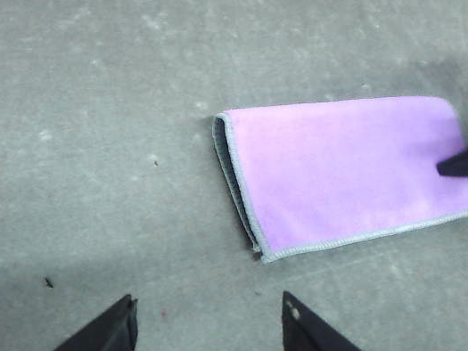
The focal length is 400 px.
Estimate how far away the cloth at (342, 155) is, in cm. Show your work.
True size ≈ 12.7 cm
Opposite edges: (331, 102), (362, 240)
Size in the image = √((362 - 331)² + (240 - 102)²) = 141 px
Distance = focal length × true size / size in the image = 400 × 12.7 / 141 = 36.0 cm
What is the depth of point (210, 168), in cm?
32.0
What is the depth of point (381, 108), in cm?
37.8
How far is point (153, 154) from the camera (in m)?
0.312
